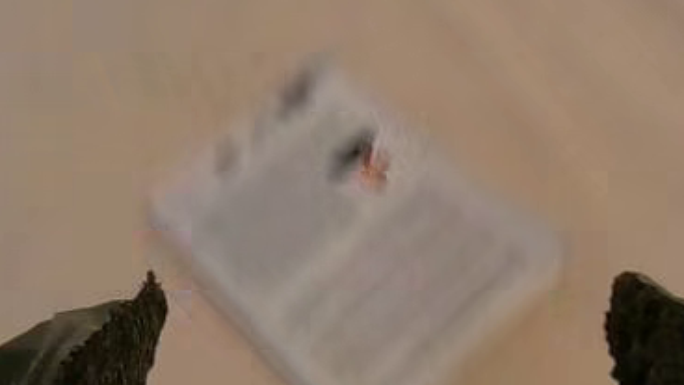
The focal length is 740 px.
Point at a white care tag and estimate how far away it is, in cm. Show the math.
Location: (357, 259)
Endpoints: (249, 339), (441, 158)
Span in the image = sqrt((441 - 249)^2 + (339 - 158)^2) = 264 px
Real span: about 14.7 cm
Depth = focal length * real span / span in the image = 740 * 14.7 / 264 = 41.2 cm
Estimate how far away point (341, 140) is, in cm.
43.2
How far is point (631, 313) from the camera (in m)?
0.10
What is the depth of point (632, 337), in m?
0.10
